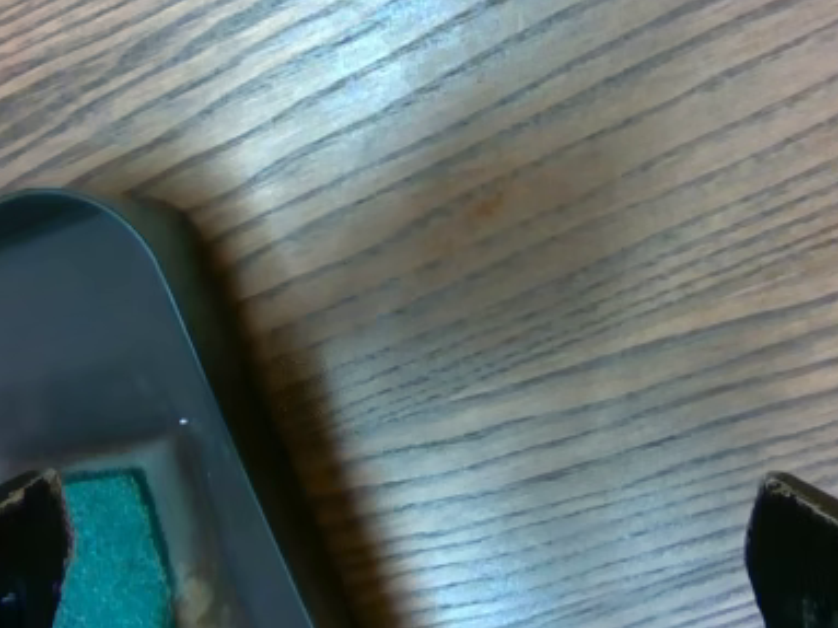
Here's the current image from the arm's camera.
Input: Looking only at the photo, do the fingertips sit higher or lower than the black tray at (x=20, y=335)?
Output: Lower
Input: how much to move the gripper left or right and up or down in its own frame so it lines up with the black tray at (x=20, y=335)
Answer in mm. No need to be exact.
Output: Left by 108 millimetres; down by 33 millimetres
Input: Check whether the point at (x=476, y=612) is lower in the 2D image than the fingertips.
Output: Yes
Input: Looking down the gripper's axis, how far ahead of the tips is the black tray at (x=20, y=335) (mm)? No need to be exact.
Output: About 97 millimetres
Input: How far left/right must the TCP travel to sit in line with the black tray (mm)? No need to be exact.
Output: Left by 108 millimetres
